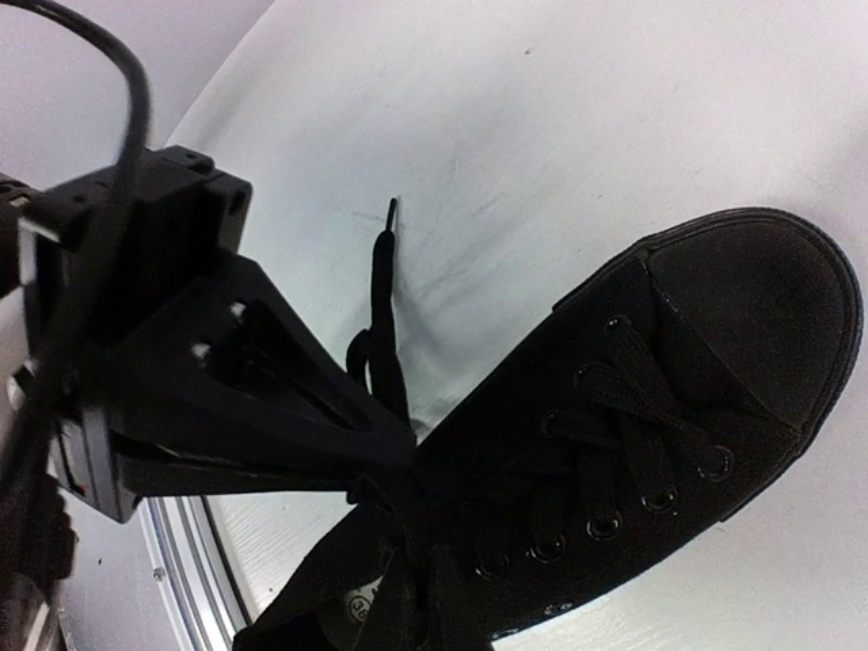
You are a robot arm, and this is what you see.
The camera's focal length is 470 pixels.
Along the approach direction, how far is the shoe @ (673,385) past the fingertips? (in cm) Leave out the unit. 3.1
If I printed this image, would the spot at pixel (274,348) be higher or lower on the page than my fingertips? higher
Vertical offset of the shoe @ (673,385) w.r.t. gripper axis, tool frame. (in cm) up by 2.4
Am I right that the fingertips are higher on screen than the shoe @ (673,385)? no
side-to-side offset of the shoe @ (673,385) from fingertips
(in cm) right by 6.4
